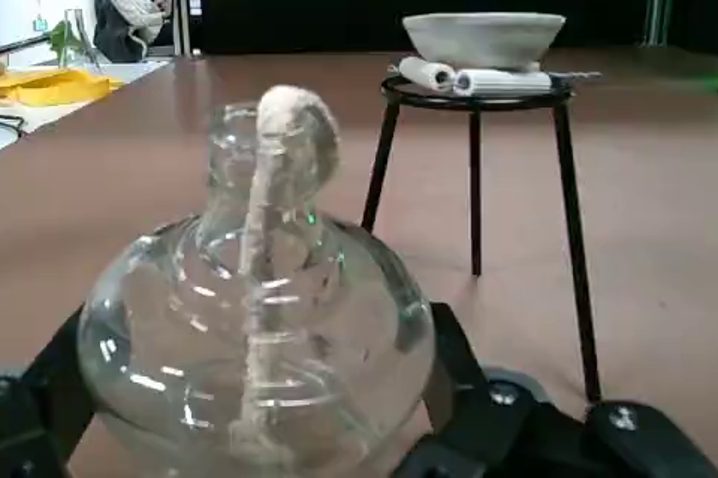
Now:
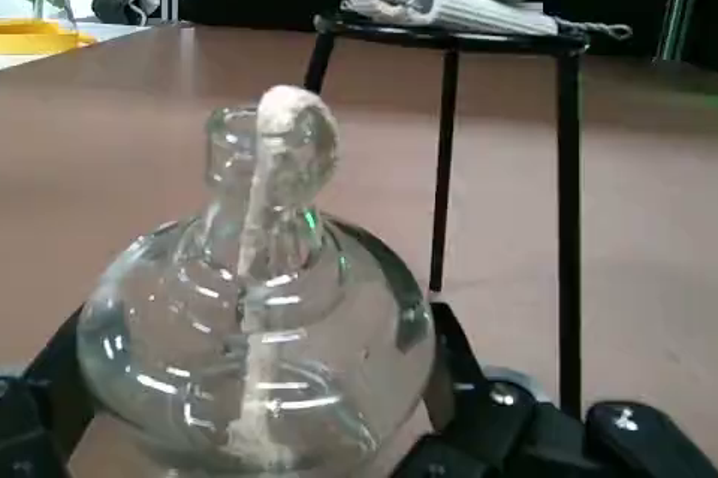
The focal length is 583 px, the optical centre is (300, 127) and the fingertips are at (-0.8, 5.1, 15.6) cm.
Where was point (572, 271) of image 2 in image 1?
[580, 268]
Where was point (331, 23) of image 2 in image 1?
[395, 95]
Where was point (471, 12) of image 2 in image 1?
[494, 84]
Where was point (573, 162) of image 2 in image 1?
[571, 190]
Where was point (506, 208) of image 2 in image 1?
[522, 205]
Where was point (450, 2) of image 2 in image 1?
[480, 81]
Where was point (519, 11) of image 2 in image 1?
[524, 74]
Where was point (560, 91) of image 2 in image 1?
[558, 132]
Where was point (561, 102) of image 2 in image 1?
[560, 138]
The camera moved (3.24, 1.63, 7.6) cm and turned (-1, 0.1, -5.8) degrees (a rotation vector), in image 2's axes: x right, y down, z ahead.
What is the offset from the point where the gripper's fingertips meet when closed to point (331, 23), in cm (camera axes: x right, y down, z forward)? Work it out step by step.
Same point in image 1: (395, 95)
Lens distortion: small
With the camera's turn undone = (395, 95) rotated by (1, -0.1, 5.8) degrees = (397, 95)
Disparity in y = 95 - 23 = 72 px
Pixels from centre = 95 - 127 = -32 px
Depth = (focal length * move down - pixels from centre * move ahead) / disparity = (583 * 1.63 - (-32) * 7.6) / 72 = (950.29 - (-243.2)) / 72 = 1193.49 / 72 = 16.6 cm
Right of the camera = (x - centre x) * depth / focal length = (331 - 300) * 16.6 / 583 = 0.9 cm
Down from the camera = (y - centre y) * depth / focal length = (23 - 127) * 16.6 / 583 = -3.0 cm
Offset = (right, down, depth) - fingertips = (0.9, -3.0, 16.6) - (-0.8, 5.1, 15.6) = (1.7, -8.1, 1.0) cm
Between the fingers? no
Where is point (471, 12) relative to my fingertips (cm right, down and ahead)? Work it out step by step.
Same point in image 1: (494, 84)
Lens distortion: small
With the camera's turn undone = (494, 84) rotated by (1, -0.1, 5.8) degrees = (497, 94)
Disparity in y = 94 - 12 = 82 px
Pixels from centre = 94 - 127 = -33 px
Depth = (focal length * move down - pixels from centre * move ahead) / disparity = (583 * 1.63 - (-33) * 7.6) / 82 = (950.29 - (-250.8)) / 82 = 1201.09 / 82 = 14.6 cm
Right of the camera = (x - centre x) * depth / focal length = (471 - 300) * 14.6 / 583 = 4.3 cm
Down from the camera = (y - centre y) * depth / focal length = (12 - 127) * 14.6 / 583 = -2.9 cm
Offset = (right, down, depth) - fingertips = (4.3, -2.9, 14.6) - (-0.8, 5.1, 15.6) = (5.1, -8.0, -1.0) cm
Between the fingers? no
